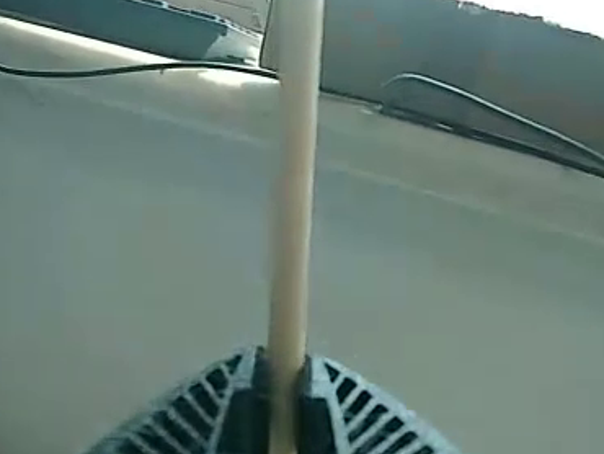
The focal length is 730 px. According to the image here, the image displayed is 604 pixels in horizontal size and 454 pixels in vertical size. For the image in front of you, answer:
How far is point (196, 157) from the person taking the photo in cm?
38.1

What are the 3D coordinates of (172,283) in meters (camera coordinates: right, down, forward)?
(-0.071, 0.031, 0.402)

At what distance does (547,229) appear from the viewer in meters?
0.318

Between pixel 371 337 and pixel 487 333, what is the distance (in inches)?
2.30

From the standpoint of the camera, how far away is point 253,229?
38.2cm

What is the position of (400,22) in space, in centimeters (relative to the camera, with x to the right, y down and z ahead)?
(4.2, -8.6, 30.8)

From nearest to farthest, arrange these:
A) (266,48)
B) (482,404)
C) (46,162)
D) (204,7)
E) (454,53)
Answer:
(454,53), (266,48), (482,404), (46,162), (204,7)

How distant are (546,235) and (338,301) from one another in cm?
10.8

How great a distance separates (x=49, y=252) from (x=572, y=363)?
28.6cm

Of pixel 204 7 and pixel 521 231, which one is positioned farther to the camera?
pixel 204 7

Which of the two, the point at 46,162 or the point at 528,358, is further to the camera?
the point at 46,162

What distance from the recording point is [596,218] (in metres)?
0.303

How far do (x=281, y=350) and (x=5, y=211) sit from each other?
340 millimetres

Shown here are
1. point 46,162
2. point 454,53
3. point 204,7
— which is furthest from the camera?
point 204,7

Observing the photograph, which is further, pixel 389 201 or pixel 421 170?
pixel 389 201

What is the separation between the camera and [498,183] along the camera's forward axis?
31.0cm

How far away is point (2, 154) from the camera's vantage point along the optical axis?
1.356 ft

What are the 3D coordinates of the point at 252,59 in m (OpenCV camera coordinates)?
(-0.024, -0.079, 0.349)

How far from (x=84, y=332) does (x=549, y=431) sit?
0.849 feet

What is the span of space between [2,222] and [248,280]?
15.0 centimetres

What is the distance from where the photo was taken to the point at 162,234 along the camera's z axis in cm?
39.7

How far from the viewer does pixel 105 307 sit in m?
0.418

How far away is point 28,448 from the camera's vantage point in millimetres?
452
